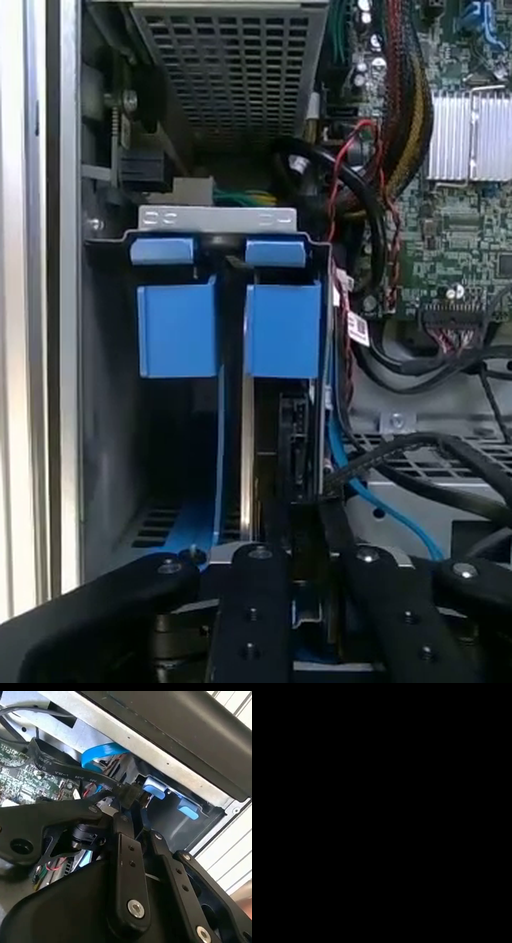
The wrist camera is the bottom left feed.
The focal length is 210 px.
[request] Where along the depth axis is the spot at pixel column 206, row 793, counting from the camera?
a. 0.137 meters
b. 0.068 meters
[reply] a
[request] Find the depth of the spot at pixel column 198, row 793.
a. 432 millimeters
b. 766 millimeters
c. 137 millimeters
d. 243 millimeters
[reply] c
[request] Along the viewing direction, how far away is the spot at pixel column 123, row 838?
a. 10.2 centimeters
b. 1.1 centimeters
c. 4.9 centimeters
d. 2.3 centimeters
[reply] a
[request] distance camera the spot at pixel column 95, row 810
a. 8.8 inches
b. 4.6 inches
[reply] b
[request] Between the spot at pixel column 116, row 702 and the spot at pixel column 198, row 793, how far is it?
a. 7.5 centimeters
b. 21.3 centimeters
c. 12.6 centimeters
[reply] a
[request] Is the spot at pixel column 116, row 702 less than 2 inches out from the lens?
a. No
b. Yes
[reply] a
